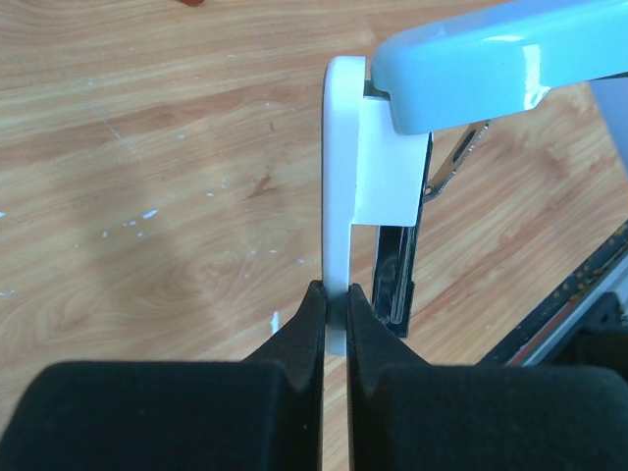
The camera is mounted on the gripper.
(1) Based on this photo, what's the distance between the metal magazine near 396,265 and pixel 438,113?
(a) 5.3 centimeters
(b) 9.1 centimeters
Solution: a
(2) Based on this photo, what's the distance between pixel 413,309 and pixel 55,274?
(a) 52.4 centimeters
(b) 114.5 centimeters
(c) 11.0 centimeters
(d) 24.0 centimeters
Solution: d
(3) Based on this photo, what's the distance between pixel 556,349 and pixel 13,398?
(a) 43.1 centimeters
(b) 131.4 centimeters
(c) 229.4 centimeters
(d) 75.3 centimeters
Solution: a
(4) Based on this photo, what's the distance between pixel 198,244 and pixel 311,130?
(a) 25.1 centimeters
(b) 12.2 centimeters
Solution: b
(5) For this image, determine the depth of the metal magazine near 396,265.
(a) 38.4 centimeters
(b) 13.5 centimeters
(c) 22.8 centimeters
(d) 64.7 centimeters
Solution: b
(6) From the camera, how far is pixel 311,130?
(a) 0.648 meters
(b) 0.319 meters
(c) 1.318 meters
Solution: b
